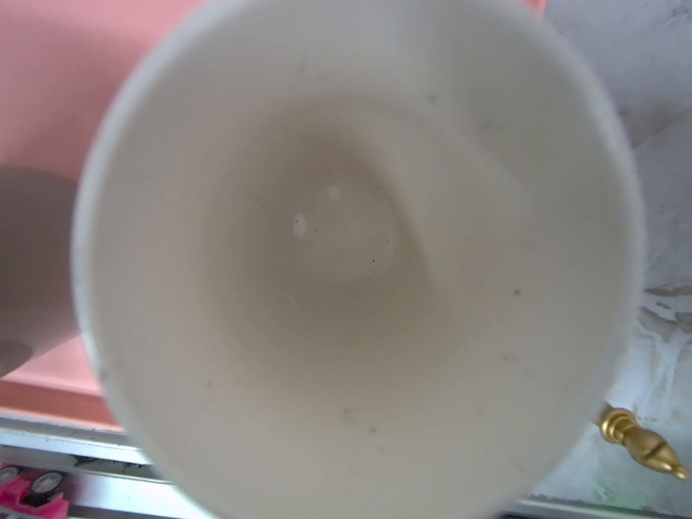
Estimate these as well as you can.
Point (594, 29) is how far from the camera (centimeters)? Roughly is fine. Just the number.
14
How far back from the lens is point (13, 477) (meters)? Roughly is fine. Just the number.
0.15
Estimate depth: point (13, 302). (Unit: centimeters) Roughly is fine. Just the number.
9
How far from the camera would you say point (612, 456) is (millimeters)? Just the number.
176
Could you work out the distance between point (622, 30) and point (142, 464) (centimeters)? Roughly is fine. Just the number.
33
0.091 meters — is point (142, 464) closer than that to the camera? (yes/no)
No
